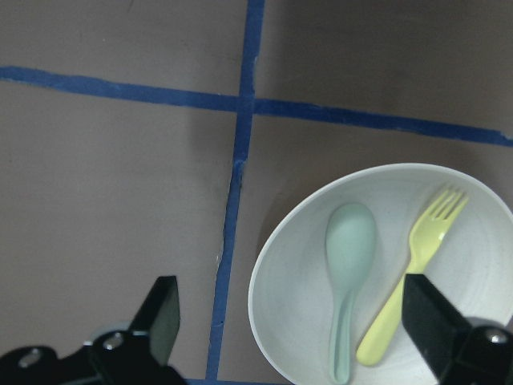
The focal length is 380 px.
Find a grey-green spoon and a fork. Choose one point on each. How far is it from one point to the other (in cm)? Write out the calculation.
Grey-green spoon: pixel (351, 232), depth ≈ 25.3 cm
Fork: pixel (431, 226), depth ≈ 26.3 cm
Difference in the image plane ≈ 5.9 cm
Depth difference = 26.3 - 25.3 = 1.0 cm
Straight-line distance = sqrt(difference in the image plane^2 + depth difference^2) = sqrt(5.9^2 + 1.0^2) = 6.0 cm
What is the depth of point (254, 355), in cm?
31.2
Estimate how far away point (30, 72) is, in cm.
21.8
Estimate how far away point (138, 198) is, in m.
0.251
